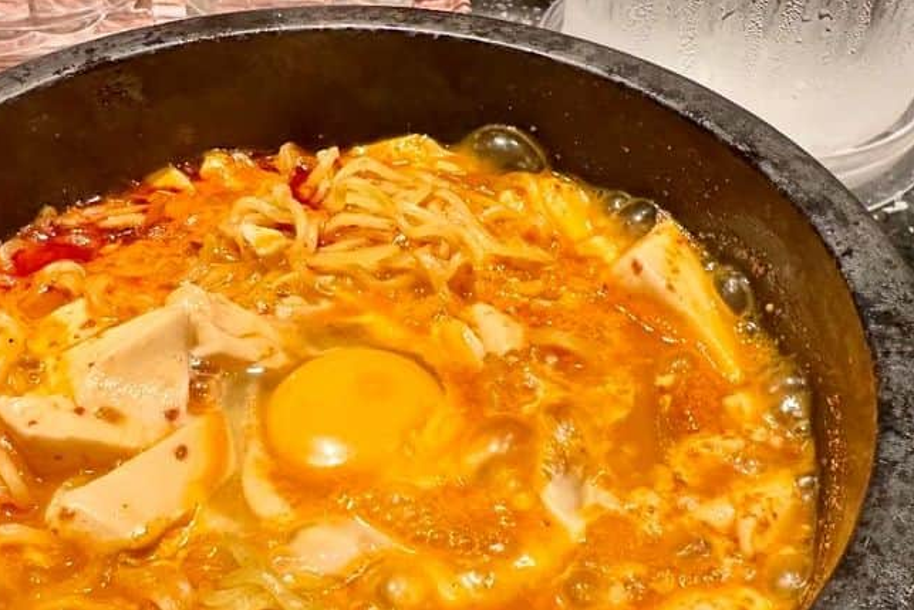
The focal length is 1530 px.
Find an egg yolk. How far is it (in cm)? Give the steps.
Pixel: (350, 410)
Edge pixels: (267, 434), (438, 386)
Span in pixels = sqrt((438 - 267)**2 + (434 - 386)**2) = 178 px
True span ~ 3.4 cm
Depth = focal length * true span / span in pixels = 1530 * 3.4 / 178 = 29.2 cm
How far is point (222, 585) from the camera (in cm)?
26.4
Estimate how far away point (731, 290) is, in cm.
30.9
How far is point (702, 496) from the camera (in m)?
0.279
